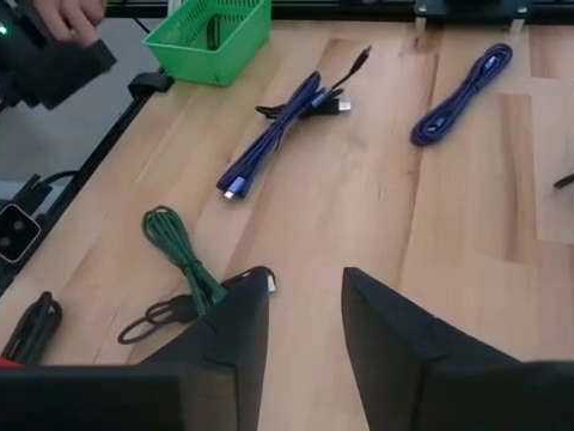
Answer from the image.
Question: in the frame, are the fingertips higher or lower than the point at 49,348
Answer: Higher

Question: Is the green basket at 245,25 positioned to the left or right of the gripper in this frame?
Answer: Left

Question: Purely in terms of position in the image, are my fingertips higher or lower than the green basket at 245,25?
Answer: Lower

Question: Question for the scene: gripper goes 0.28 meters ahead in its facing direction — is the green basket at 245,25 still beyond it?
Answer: Yes

